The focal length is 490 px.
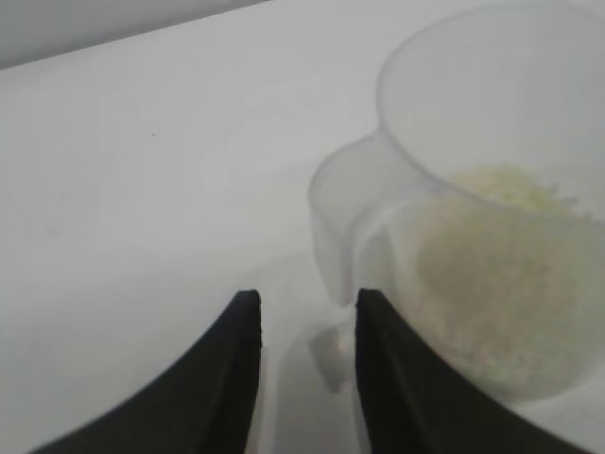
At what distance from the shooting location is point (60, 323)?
16.2 cm

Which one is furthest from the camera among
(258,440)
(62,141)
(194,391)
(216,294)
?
(62,141)

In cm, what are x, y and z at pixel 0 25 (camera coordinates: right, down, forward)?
(-18.2, -11.2, 29.1)

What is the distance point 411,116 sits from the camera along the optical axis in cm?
22.1

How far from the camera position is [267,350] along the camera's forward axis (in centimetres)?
14.7

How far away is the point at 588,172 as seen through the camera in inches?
7.37

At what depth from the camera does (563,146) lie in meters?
0.20

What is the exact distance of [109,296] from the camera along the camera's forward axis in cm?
16.8

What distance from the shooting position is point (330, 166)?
20.2cm

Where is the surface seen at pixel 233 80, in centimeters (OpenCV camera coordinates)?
(-3.9, -7.0, 25.8)

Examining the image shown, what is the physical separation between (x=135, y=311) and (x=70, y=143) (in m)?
0.11

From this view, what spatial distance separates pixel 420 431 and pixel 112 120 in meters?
0.22

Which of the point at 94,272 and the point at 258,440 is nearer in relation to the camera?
the point at 258,440

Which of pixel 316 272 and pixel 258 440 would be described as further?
pixel 316 272

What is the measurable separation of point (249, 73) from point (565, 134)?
6.13 inches

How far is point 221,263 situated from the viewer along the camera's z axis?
17.3cm

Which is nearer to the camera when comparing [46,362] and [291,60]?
[46,362]

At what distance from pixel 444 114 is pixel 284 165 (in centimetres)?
7.6

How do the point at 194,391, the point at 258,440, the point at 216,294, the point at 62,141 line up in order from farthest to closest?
the point at 62,141, the point at 216,294, the point at 258,440, the point at 194,391

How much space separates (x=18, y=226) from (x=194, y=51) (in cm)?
14.1

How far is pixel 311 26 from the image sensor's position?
0.29m

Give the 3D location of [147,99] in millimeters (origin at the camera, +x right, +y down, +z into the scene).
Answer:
(-83, -59, 252)

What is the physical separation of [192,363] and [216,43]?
0.789 ft
